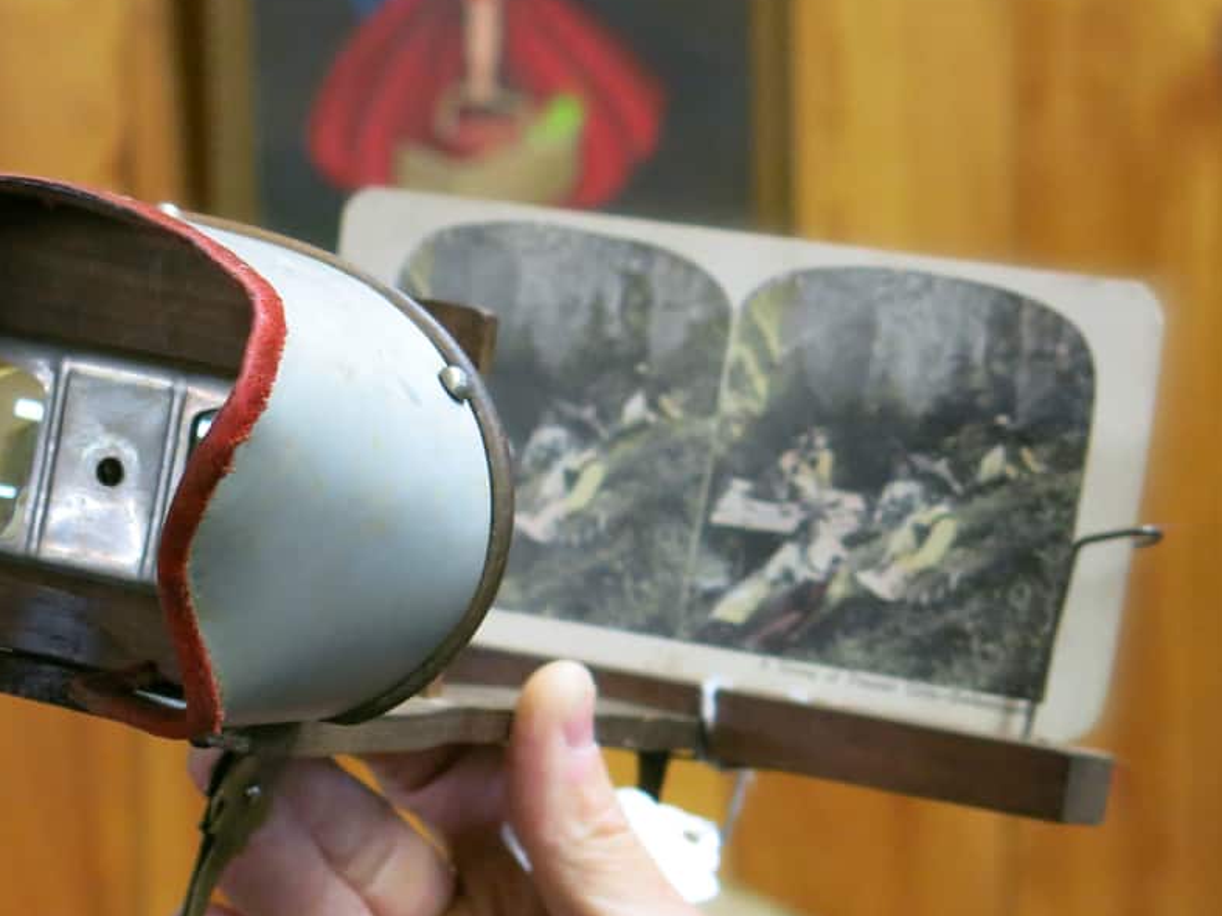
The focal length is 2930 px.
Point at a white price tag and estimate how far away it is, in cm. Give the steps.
Pixel: (663, 843)
Edge pixels: (502, 825), (722, 854)
Apparent span = sqrt((722 - 502)^2 + (854 - 825)^2) = 222 px
Real span ≈ 4.4 cm
Depth = focal length * real span / apparent span = 2930 * 4.4 / 222 = 58.1 cm
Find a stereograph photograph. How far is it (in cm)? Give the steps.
Pixel: (789, 449)
Edge pixels: (343, 250), (1120, 576)
Apparent span = sqrt((1120 - 343)^2 + (576 - 250)^2) = 843 px
Real span ≈ 16.6 cm
Depth = focal length * real span / apparent span = 2930 * 16.6 / 843 = 57.7 cm
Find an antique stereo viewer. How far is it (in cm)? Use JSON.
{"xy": [115, 482], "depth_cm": 50.1}
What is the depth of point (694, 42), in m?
0.84
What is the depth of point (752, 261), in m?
0.58
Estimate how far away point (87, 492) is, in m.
0.50
